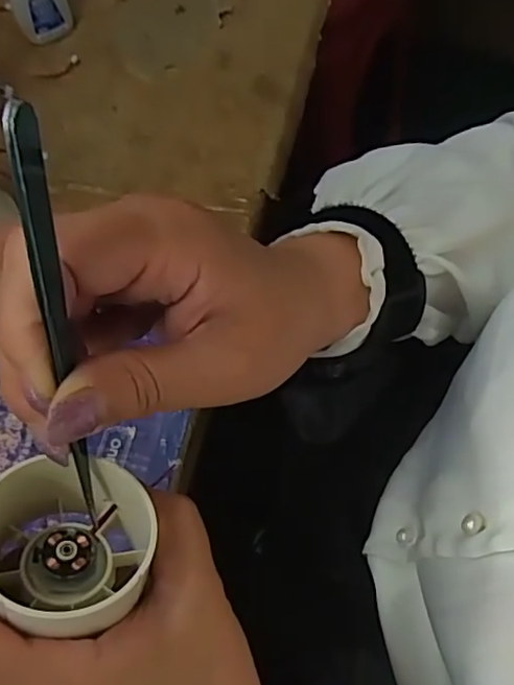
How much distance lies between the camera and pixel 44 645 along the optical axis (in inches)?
6.51

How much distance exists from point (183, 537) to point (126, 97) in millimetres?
332

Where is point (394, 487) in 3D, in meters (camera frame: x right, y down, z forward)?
(0.080, 0.085, 0.335)

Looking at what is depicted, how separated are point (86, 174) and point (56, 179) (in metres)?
0.02

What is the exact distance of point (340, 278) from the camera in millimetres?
240

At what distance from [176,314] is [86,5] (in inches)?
14.87

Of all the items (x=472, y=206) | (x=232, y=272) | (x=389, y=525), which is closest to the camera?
(x=232, y=272)

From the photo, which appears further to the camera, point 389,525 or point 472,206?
point 389,525

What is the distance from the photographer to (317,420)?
0.28 m

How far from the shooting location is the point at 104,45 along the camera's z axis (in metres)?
0.46

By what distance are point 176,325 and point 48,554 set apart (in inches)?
3.20

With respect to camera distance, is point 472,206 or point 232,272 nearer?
point 232,272

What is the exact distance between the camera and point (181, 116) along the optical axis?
1.421 ft

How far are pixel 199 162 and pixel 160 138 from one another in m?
0.03

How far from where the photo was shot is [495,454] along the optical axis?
0.23 m

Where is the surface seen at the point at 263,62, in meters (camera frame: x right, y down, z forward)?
(0.007, -0.181, 0.443)

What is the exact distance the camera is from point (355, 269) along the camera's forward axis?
243 millimetres

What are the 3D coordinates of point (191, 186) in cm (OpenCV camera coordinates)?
(-3.9, -9.2, 40.2)

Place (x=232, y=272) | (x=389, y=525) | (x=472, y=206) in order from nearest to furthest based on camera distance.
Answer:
(x=232, y=272)
(x=472, y=206)
(x=389, y=525)

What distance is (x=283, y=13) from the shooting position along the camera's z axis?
463 millimetres

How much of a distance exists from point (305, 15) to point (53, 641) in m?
0.44

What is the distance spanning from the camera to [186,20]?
46.8cm
